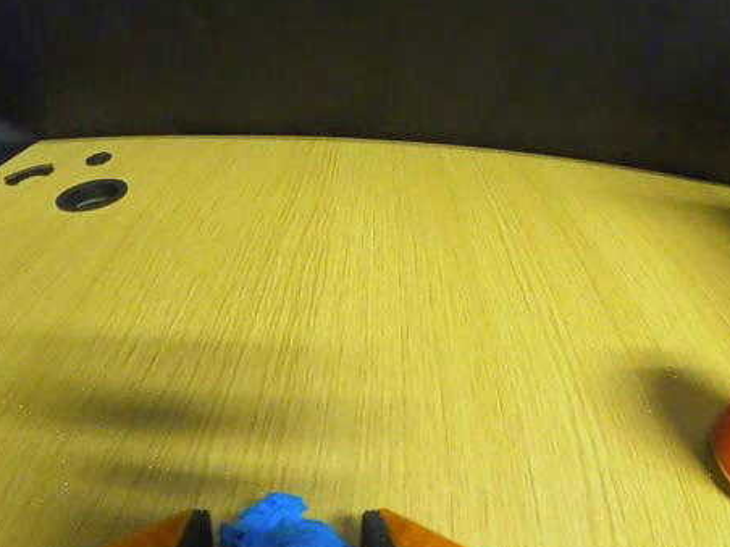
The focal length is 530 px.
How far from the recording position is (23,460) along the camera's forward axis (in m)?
0.144

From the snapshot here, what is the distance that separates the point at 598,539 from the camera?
14.0cm

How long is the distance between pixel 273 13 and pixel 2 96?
263 millimetres

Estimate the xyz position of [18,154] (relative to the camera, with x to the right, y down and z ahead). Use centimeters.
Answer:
(-33.4, -14.2, 41.5)

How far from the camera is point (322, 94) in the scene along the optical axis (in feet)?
1.268

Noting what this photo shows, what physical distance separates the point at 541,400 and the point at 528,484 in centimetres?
4.5

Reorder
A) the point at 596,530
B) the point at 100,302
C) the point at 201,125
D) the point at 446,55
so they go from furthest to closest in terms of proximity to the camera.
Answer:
1. the point at 201,125
2. the point at 446,55
3. the point at 100,302
4. the point at 596,530

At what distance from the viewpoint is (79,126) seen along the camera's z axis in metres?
0.409

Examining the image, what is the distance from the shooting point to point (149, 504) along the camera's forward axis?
5.51 inches

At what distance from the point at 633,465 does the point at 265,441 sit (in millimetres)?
141

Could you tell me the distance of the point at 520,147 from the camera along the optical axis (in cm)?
42.8

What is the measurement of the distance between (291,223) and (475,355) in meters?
0.147

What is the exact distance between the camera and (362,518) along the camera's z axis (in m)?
0.146

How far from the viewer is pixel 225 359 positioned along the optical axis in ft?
0.665

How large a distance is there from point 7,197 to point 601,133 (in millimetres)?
496

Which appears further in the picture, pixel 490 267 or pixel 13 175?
pixel 13 175

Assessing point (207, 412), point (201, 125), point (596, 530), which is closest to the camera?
point (596, 530)

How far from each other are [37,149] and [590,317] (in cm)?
49.5

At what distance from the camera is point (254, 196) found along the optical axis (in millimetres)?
336

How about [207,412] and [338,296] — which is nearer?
[207,412]

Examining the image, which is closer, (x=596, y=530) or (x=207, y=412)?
(x=596, y=530)

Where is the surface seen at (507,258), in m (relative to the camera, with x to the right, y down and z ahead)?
(0.082, -0.010, 0.288)

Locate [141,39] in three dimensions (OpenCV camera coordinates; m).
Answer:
(-0.162, -0.209, 0.334)
